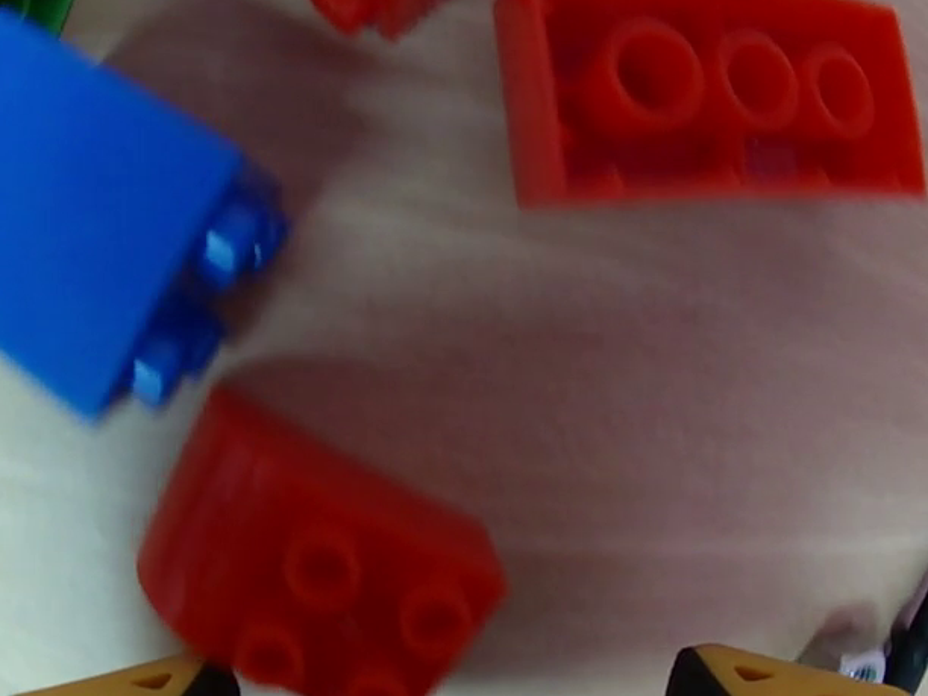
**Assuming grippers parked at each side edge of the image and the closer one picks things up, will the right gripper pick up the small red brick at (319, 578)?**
no

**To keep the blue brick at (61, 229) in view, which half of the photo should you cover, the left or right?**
right

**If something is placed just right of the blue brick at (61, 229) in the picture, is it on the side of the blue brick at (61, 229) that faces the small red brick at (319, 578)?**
yes

